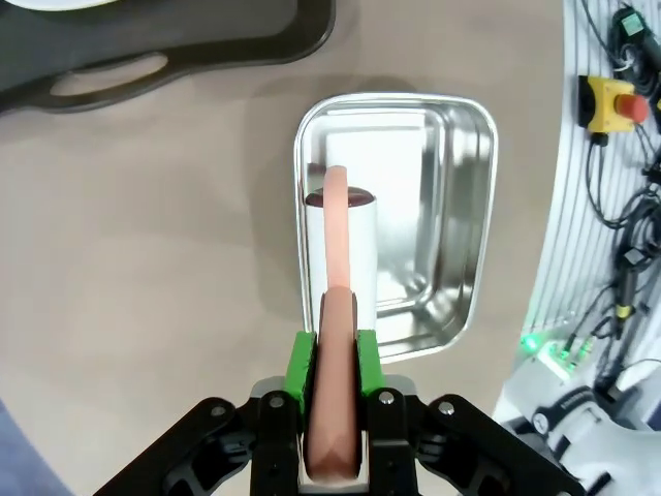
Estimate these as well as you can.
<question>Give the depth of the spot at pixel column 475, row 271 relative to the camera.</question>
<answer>25 cm</answer>
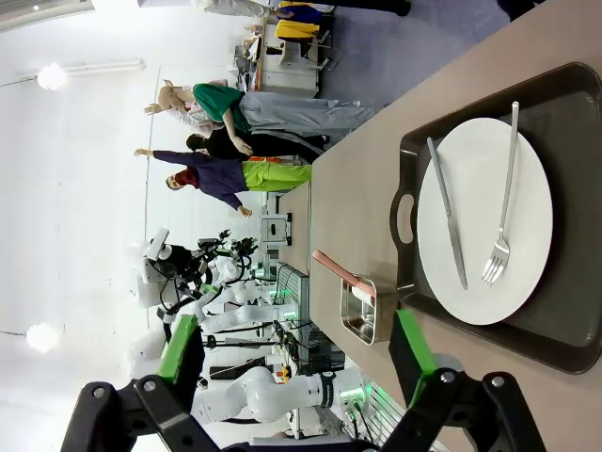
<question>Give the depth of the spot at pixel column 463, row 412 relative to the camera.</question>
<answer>9 cm</answer>
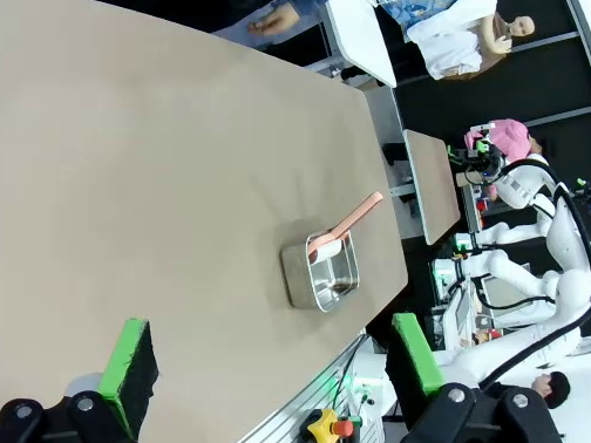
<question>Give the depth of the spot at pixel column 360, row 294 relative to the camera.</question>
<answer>93 cm</answer>
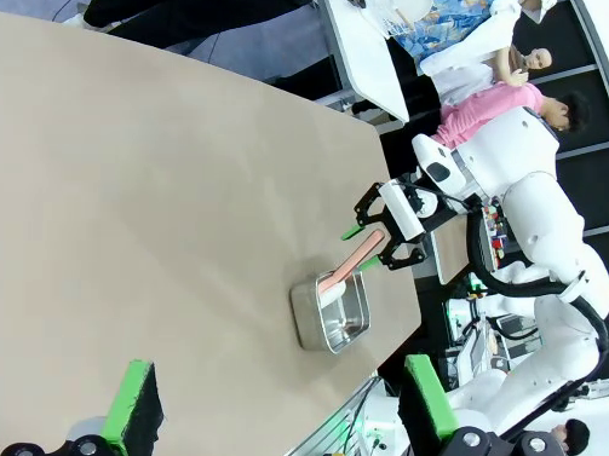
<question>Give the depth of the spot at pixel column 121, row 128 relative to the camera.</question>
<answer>46 cm</answer>
